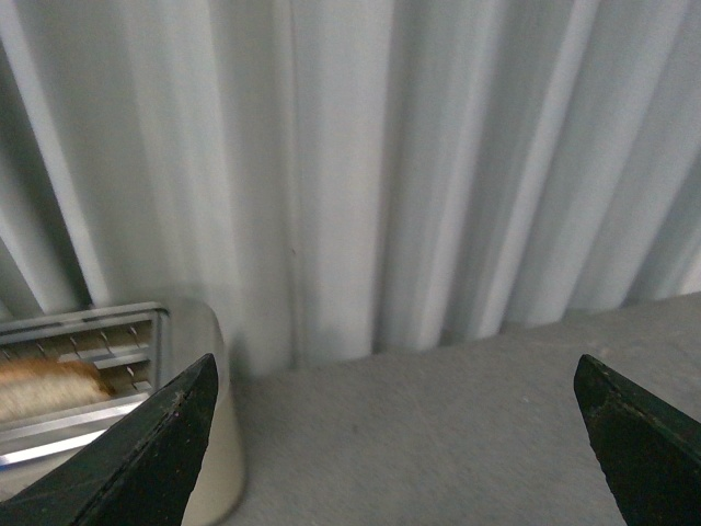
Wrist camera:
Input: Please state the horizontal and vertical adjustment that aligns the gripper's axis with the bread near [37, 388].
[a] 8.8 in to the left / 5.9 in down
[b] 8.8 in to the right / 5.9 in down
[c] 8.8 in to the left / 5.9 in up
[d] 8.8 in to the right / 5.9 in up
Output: a
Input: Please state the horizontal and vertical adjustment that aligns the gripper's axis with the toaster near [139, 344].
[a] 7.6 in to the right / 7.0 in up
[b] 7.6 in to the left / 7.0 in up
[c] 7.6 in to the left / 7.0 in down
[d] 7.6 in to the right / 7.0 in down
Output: c
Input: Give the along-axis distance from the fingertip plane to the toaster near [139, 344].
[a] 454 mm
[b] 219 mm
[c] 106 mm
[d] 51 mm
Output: b
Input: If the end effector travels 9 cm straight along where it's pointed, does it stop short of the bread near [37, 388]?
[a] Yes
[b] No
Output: a
